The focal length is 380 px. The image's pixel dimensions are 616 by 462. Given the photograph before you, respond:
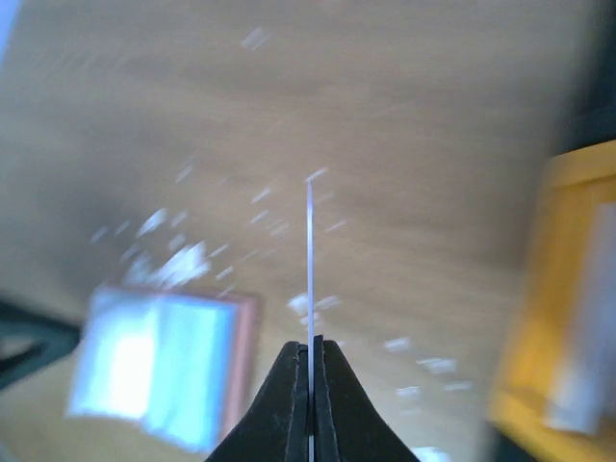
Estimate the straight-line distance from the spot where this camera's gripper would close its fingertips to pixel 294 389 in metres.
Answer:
0.027

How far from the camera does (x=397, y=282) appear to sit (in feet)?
0.716

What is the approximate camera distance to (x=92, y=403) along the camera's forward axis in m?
0.315

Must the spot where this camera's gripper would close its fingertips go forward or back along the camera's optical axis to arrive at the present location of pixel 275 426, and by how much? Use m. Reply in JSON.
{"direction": "back", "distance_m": 0.039}

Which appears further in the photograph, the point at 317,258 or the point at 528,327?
the point at 317,258

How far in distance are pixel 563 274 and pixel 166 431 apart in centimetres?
26.6

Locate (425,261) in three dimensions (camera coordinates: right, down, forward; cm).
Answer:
(6.6, 1.6, 21.3)

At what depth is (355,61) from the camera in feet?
0.842

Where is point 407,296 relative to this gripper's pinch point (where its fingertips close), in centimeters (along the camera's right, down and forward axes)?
(5.5, 0.4, 11.9)

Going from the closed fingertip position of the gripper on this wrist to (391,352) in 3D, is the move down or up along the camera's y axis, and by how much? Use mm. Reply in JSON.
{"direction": "down", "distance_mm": 35}

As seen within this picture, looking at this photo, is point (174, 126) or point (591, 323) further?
point (174, 126)

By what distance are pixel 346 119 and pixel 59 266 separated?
1.064ft

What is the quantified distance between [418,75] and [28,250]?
0.432 metres

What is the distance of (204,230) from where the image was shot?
29.4 centimetres

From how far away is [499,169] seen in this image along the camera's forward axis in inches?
8.00

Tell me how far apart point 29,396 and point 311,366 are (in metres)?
0.414

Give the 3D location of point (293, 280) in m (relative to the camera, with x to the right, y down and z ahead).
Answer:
(-0.011, 0.032, 0.250)

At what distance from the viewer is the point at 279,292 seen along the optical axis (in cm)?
25.3

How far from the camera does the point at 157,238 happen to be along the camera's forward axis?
0.317m

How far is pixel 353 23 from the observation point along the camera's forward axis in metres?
0.263

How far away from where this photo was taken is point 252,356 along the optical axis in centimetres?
25.5

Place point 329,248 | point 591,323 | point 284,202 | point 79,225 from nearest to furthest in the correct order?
point 591,323, point 329,248, point 284,202, point 79,225

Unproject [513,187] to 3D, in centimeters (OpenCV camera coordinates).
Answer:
(10.8, -2.4, 19.8)

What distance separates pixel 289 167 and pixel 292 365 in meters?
0.204

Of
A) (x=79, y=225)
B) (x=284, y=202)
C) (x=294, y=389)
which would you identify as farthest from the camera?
(x=79, y=225)

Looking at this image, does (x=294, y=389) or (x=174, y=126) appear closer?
(x=294, y=389)

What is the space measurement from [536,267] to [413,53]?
0.487ft
